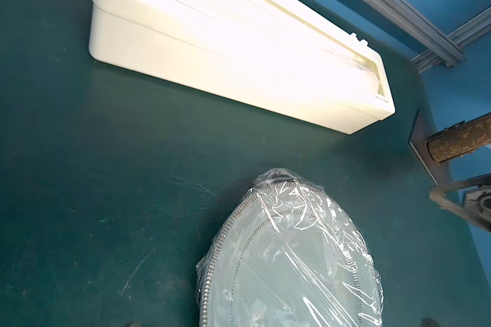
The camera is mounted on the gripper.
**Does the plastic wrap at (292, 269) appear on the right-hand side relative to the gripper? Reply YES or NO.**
YES

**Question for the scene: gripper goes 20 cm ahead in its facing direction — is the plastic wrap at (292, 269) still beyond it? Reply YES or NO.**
NO

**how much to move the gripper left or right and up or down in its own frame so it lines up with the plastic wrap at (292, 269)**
1.1 cm right / 12.1 cm down

